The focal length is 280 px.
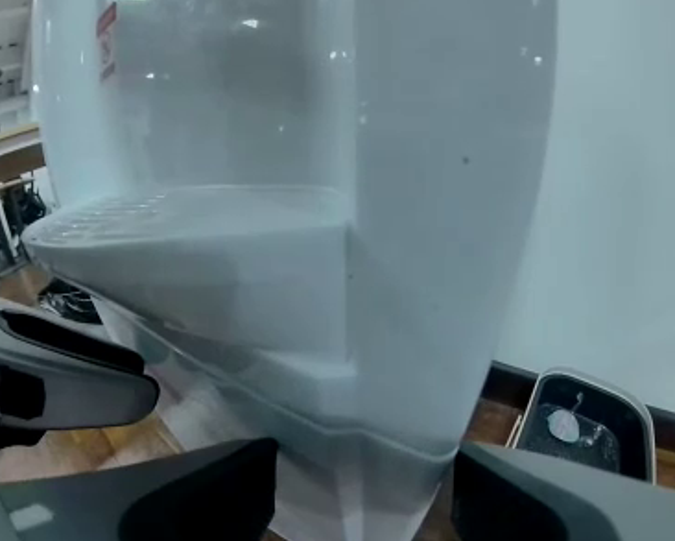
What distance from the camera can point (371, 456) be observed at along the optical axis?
6.6 centimetres

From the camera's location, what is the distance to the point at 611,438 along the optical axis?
223 mm

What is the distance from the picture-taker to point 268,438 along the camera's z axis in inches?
3.38

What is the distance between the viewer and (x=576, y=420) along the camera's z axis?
0.262 m

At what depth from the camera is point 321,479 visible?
0.080 meters

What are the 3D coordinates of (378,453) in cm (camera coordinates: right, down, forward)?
(1.0, 4.9, 6.4)

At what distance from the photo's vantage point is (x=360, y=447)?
0.216 ft

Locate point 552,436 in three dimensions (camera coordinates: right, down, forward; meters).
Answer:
(0.273, 0.208, 0.253)

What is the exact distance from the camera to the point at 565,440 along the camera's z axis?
242 mm

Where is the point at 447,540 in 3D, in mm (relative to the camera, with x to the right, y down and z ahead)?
(131, 338, 236)

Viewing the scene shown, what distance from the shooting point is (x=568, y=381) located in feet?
0.908

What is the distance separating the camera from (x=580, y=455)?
223 mm

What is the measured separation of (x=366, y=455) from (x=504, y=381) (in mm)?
415
